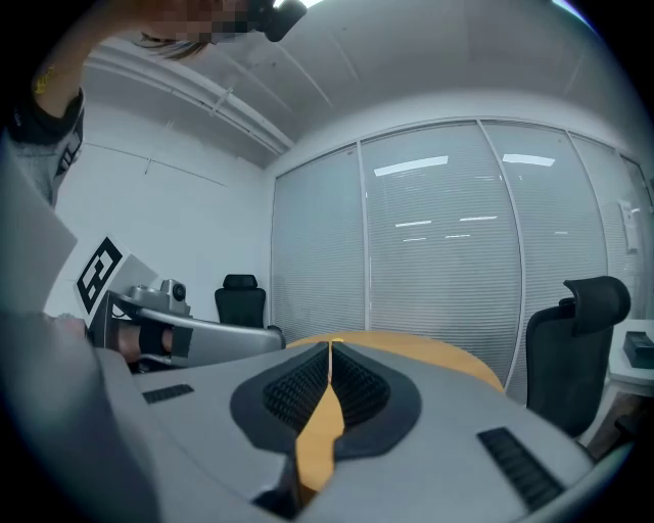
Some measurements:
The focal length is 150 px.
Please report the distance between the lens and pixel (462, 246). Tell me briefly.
2.7 feet, roughly.
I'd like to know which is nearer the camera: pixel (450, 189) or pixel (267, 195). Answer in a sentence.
That's pixel (450, 189).
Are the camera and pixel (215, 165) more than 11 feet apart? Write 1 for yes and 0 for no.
0
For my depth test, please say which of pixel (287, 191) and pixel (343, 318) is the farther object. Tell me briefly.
Pixel (287, 191).
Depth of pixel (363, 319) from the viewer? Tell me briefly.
Somewhere near 3.7 feet.
